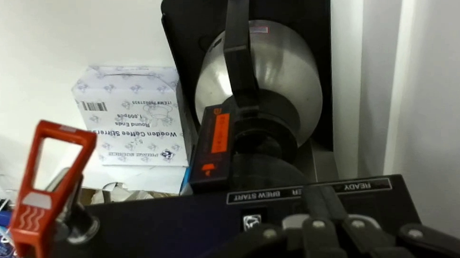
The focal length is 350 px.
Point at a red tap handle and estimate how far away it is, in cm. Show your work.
Position in the image: (40, 204)
Endpoints: (34, 248), (68, 126)
Size in pixels = √((68 - 34)² + (248 - 126)²) = 127 px
Physical size ≈ 6.0 cm
Distance = focal length · physical size / size in pixels = 350 · 6.0 / 127 = 16.5 cm
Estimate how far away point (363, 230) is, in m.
0.125
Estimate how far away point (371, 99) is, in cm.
46.9
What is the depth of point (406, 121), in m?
0.374
